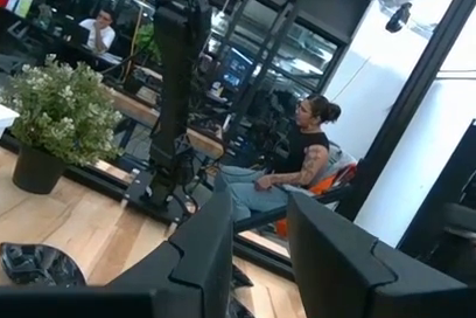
Question: If you counted objects on each side of the photo's vertical midline, which side's count, left or right, would leave out the plant?
Answer: right

Question: If the robot turns its camera a little to the left, does the plant move toward the middle of the view?
Answer: yes

